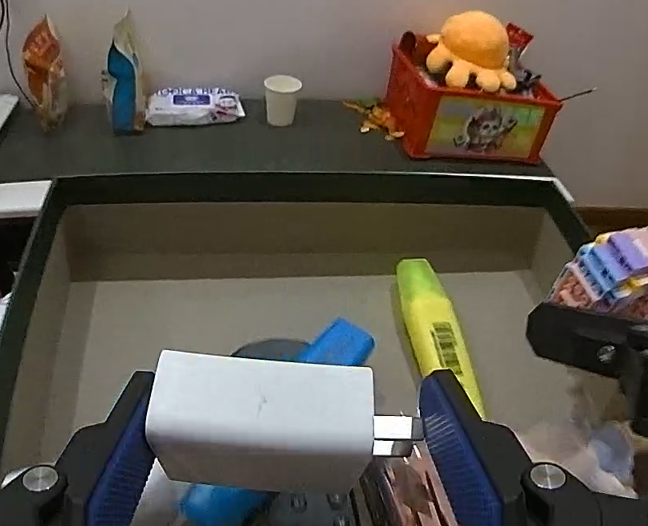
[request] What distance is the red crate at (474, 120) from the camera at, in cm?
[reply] 91.8
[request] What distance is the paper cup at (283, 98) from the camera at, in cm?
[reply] 92.9
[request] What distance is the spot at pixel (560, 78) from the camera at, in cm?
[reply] 114.8
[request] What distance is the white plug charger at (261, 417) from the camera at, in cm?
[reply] 9.5
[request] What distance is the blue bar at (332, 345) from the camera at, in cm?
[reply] 19.9
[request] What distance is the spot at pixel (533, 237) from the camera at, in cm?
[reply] 28.9
